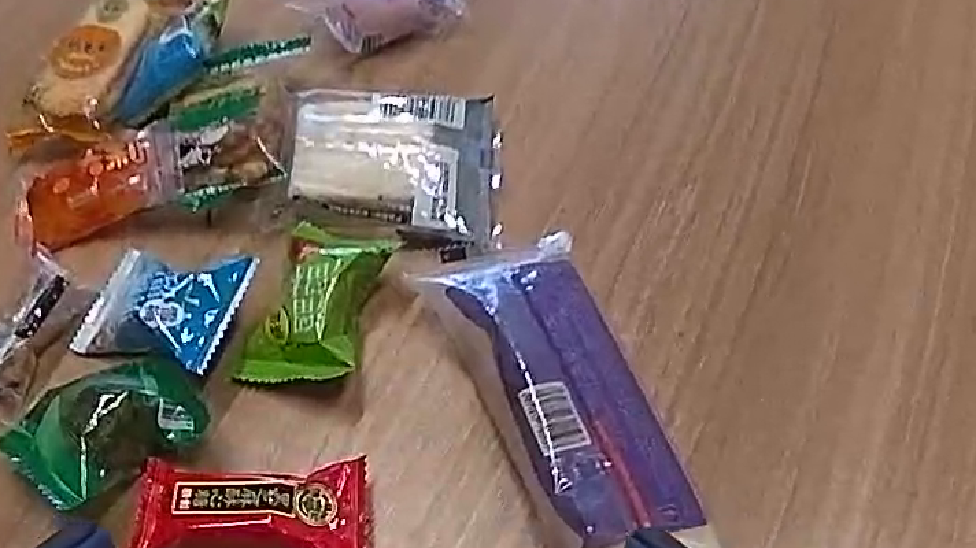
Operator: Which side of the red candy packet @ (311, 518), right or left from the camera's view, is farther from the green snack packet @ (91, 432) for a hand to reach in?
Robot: right
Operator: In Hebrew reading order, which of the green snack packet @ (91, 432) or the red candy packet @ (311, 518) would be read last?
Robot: the green snack packet
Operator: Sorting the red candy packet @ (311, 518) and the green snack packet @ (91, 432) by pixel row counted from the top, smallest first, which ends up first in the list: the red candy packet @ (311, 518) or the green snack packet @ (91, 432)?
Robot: the green snack packet
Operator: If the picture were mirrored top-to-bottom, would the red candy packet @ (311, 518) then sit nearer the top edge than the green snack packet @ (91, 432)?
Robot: yes
